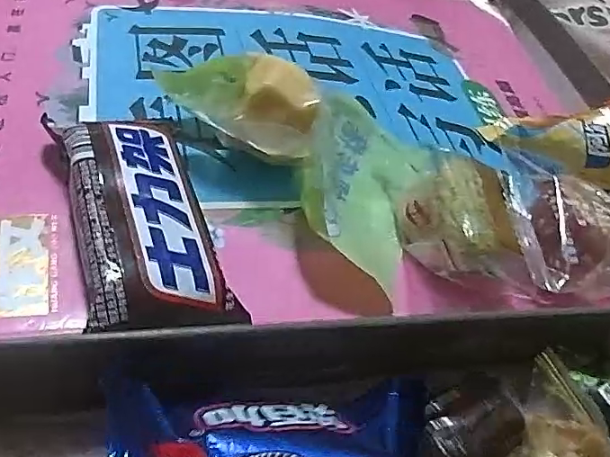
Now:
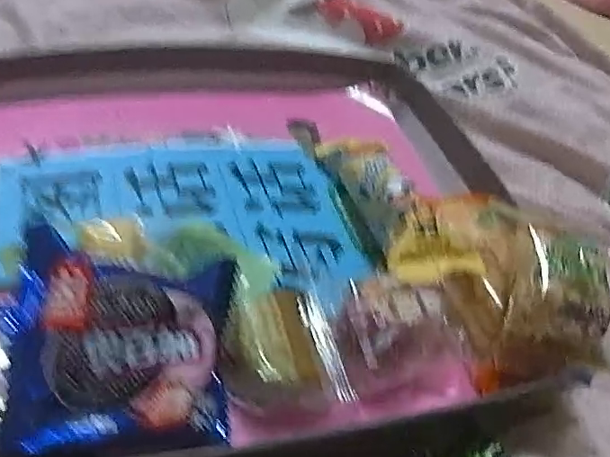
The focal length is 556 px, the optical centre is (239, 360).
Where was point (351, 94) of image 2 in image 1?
[471, 1]
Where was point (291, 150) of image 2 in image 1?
[420, 41]
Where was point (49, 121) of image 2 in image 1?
out of view
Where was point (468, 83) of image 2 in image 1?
[573, 14]
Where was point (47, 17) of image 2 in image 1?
out of view
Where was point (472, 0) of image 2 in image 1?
out of view
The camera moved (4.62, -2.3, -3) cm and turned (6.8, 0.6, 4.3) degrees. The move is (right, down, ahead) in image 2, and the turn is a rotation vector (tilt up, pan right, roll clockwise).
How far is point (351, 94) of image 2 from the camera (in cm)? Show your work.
Same point in image 1: (471, 1)
Lens distortion: too large to triangulate
Depth by eye ≈ 30.6 cm
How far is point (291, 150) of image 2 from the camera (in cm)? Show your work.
Same point in image 1: (420, 41)
Lens distortion: too large to triangulate
Depth by eye ≈ 27.4 cm
